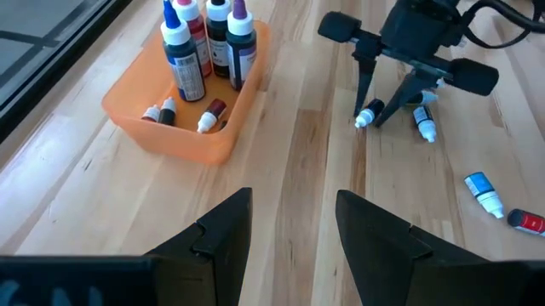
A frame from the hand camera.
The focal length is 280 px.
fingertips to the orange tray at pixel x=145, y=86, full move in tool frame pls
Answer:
Left: 0.165 metres, up: 0.021 metres, forward: 0.238 metres.
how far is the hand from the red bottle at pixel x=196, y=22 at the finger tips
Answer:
~0.284 metres.
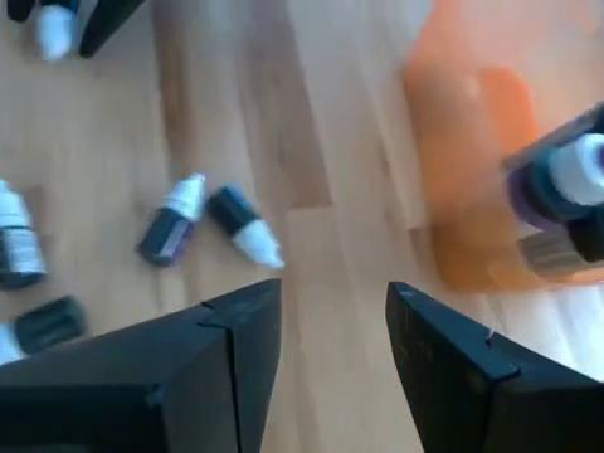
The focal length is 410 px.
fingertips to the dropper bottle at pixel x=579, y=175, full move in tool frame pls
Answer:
Right: 0.102 metres, up: 0.018 metres, forward: 0.065 metres.
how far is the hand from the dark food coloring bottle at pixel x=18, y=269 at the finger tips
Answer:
~0.136 metres.
